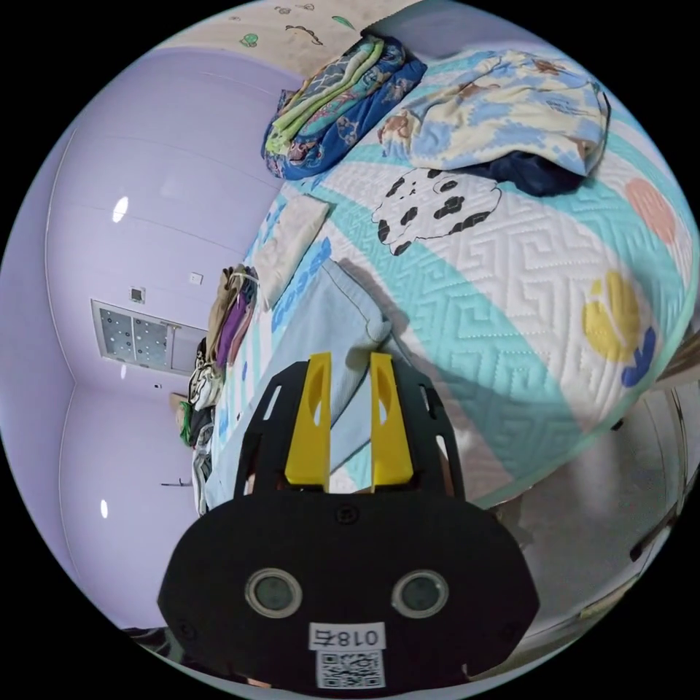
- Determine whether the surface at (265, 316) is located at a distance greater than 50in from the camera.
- no
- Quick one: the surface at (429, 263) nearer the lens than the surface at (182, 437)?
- yes
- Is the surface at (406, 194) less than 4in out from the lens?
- no
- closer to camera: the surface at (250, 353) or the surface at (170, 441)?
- the surface at (250, 353)
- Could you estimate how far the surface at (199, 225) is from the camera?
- 41.7in
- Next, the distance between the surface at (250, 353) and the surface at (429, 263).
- 21.9in
